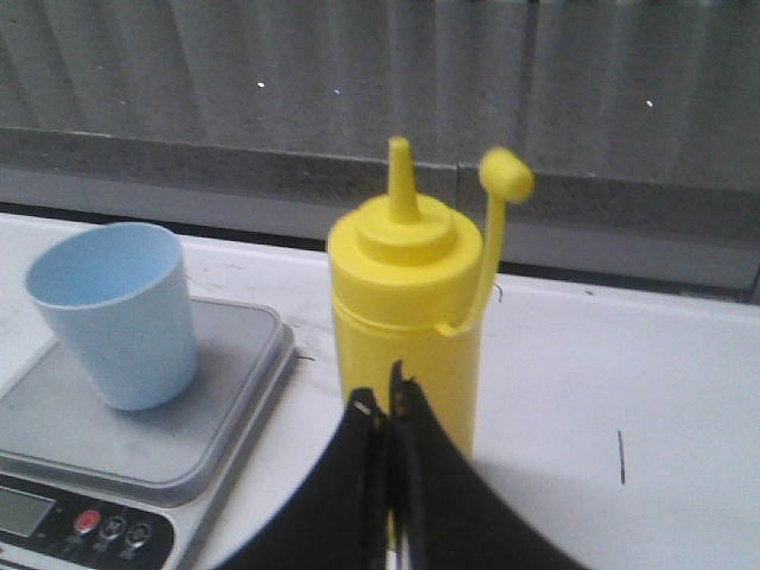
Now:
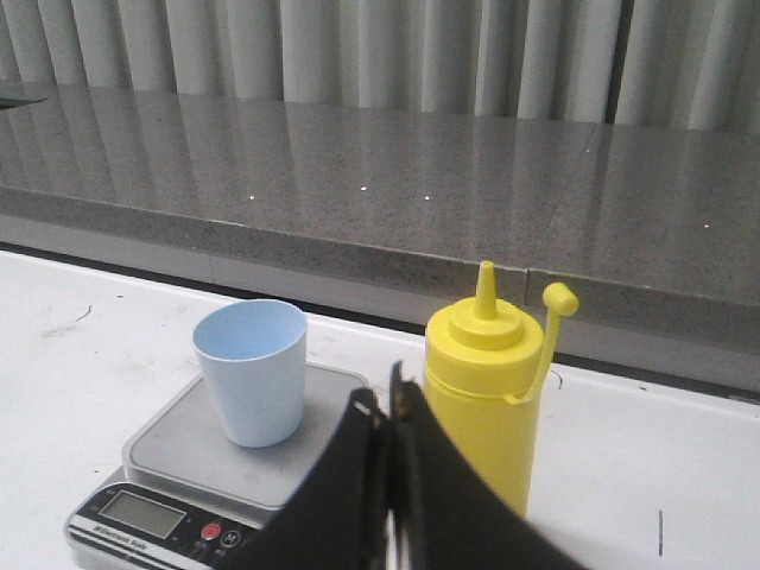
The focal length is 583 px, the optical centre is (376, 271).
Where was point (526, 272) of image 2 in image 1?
[456, 169]
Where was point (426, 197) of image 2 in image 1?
[336, 91]
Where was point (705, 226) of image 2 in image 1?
[648, 104]
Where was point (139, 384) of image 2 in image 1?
out of view
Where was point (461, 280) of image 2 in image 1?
[381, 185]
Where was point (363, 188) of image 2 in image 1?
[261, 84]
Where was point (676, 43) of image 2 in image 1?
out of view
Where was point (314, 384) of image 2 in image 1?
[212, 324]
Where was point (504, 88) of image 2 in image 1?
out of view
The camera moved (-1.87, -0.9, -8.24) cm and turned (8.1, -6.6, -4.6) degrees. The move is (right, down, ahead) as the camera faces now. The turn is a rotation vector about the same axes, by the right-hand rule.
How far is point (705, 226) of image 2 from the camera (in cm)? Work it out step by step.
Match in image 1: (648, 104)
Lens distortion: small
With the camera's turn undone = (648, 104) rotated by (-8.1, 6.6, 4.6) degrees = (736, 208)
Parallax in x = 736 − 705 = 31 px
Pixels from centre = 736 − 376 = 360 px
Depth = (focal length × move right − pixels from centre × move ahead) ÷ parallax = (583 × (-1.87) − 360 × (-8.24)) ÷ 31 = (-1090.21 − (-2966.4)) ÷ 31 = 1876.19 ÷ 31 = 60.5 cm
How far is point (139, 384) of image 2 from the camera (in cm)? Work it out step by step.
Match in image 1: out of view, so can't triangulate
Depth ≈ 53.9 cm
